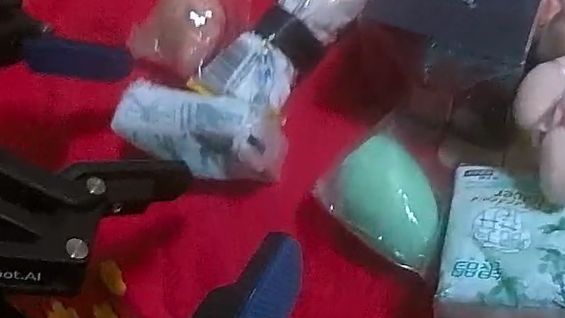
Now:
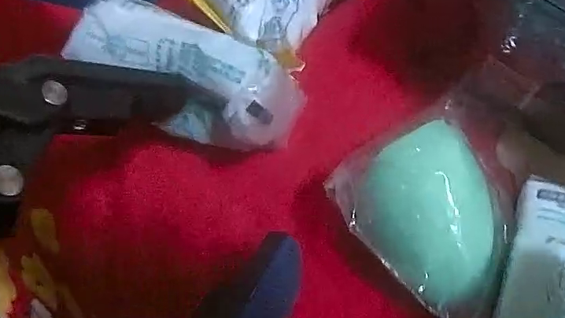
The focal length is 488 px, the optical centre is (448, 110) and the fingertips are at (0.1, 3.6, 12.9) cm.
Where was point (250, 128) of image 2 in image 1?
[251, 155]
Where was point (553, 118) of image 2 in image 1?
[470, 120]
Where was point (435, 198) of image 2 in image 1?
[389, 186]
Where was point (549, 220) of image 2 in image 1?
[473, 188]
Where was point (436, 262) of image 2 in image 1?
[395, 229]
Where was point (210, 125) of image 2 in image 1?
[223, 163]
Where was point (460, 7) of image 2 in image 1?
[384, 58]
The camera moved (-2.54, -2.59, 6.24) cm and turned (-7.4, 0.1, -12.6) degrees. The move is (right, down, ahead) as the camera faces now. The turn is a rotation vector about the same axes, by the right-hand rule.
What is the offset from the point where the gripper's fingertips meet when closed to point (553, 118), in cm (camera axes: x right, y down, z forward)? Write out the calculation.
Same point in image 1: (470, 120)
Lens distortion: small
Corrected for the turn = (470, 120) rotated by (7.4, -0.1, 12.6) degrees = (473, 62)
Disparity in x = 473 - 553 = -80 px
Pixels from centre = 473 - 448 = 25 px
Depth = (focal length * move right - pixels from centre * move ahead) / disparity = (488 * (-2.54) - 25 * 6.24) / (-80) = (-1239.52 - 156) / (-80) = -1395.52 / (-80) = 17.4 cm
Right of the camera = (x - centre x) * depth / focal length = (553 - 448) * 17.4 / 488 = 3.7 cm
Down from the camera = (y - centre y) * depth / focal length = (118 - 110) * 17.4 / 488 = 0.3 cm
Offset = (right, down, depth) - fingertips = (3.7, 0.3, 17.4) - (0.1, 3.6, 12.9) = (3.6, -3.3, 4.5) cm
Between the fingers? no
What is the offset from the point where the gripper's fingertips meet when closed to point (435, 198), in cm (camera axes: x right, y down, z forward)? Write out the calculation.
Same point in image 1: (389, 186)
Lens distortion: small
Corrected for the turn = (389, 186) rotated by (7.4, -0.1, 12.6) degrees = (381, 108)
Disparity in y = 108 - 198 = -90 px
Pixels from centre = 108 - 110 = -2 px
Depth = (focal length * move down - pixels from centre * move ahead) / disparity = (488 * (-2.59) - (-2) * 6.24) / (-90) = (-1263.92 - (-12.48)) / (-90) = -1251.44 / (-90) = 13.9 cm
Right of the camera = (x - centre x) * depth / focal length = (435 - 448) * 13.9 / 488 = -0.4 cm
Down from the camera = (y - centre y) * depth / focal length = (198 - 110) * 13.9 / 488 = 2.5 cm
Offset = (right, down, depth) - fingertips = (-0.4, 2.5, 13.9) - (0.1, 3.6, 12.9) = (-0.5, -1.1, 1.0) cm
Between the fingers? maybe
